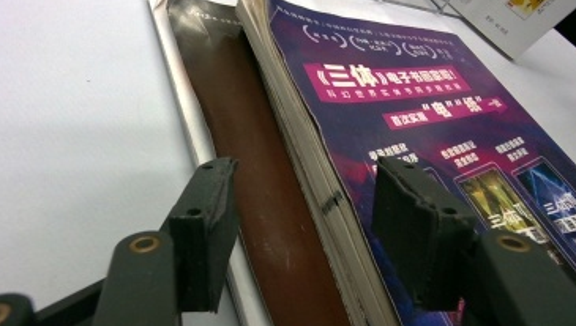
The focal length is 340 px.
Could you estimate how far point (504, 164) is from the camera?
18.5 centimetres

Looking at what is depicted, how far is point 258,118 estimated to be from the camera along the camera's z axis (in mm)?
151

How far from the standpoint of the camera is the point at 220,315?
0.103 m

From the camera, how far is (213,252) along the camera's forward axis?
7.1cm

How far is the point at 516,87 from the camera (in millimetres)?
301

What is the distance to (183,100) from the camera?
14.1 centimetres

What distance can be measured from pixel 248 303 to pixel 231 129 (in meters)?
0.067

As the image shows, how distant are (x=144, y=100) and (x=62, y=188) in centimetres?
4.9

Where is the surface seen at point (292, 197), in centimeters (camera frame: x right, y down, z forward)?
(0.2, 1.3, 13.2)

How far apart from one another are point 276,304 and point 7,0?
0.548 feet

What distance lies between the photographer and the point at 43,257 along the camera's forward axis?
0.093 meters

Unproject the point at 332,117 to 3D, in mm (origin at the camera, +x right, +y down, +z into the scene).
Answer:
(19, -20, 149)

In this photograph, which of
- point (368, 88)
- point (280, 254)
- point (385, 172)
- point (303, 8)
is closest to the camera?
point (385, 172)

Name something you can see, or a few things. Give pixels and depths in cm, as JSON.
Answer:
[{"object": "brown cover", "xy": [235, 118], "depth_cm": 14.5}]

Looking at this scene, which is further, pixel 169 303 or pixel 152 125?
pixel 152 125

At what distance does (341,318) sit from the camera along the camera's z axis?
0.111 m

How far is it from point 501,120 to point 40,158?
0.238m

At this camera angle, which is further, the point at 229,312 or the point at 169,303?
the point at 229,312
